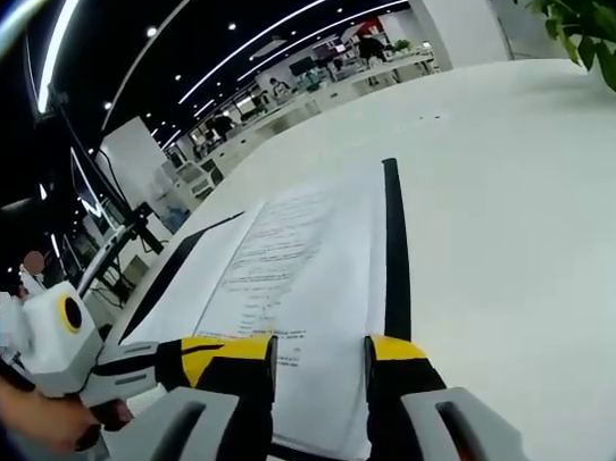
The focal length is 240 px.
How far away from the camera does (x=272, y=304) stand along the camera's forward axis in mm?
185

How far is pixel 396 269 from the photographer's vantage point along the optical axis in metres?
0.159

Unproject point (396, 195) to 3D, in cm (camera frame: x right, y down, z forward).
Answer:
(8.7, -3.5, 22.6)

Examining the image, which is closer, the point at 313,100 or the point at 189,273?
the point at 189,273

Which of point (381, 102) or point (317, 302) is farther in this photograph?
point (381, 102)

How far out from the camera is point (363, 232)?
0.197 m

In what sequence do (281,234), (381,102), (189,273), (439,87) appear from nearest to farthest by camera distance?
1. (281,234)
2. (189,273)
3. (439,87)
4. (381,102)

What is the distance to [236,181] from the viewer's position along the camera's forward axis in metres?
0.683

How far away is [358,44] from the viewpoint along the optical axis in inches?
128.28

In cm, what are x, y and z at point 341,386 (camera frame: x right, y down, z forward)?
(1.7, 8.2, 10.5)

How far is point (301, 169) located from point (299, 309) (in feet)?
1.059

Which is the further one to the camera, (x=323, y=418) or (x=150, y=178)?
(x=150, y=178)

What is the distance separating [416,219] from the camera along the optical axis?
187mm

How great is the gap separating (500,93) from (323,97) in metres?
2.038

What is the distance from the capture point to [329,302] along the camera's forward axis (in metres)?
0.156

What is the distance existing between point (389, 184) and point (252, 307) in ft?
0.608

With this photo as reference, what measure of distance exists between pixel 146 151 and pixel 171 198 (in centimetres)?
121.0

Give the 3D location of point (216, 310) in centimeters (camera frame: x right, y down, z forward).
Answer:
(-9.3, 8.0, 22.0)

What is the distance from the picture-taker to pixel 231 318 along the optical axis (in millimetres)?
198

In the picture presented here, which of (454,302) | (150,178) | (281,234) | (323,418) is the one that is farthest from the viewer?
(150,178)

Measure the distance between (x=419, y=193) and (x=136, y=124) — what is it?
524.5 cm

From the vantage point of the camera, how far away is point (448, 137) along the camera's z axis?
263mm

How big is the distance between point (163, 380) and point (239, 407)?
0.376 ft
